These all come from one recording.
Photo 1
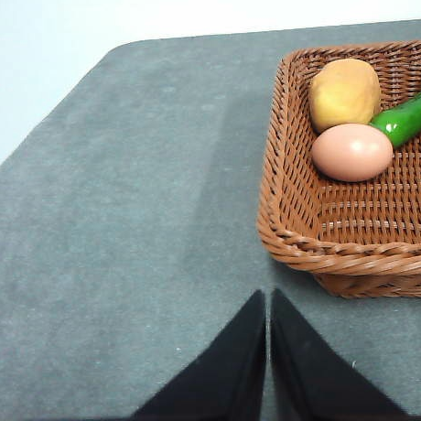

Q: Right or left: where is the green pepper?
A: Right.
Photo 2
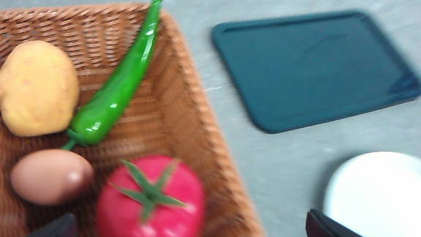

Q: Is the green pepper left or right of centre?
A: Left.
